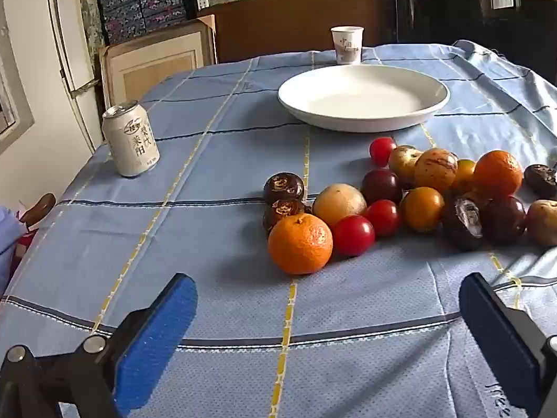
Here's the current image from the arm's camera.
Operator: Suppose the image were accidentally flipped horizontally. Would the dark purple fruit located at (504, 217) then show up to the right or left of the paper cup?
Robot: left
Operator: Suppose a tracker confused the two and placed the mandarin located at (298, 240) at the dark purple fruit located at (504, 217)'s location. In the image, is its error toward the left or right?
Robot: right
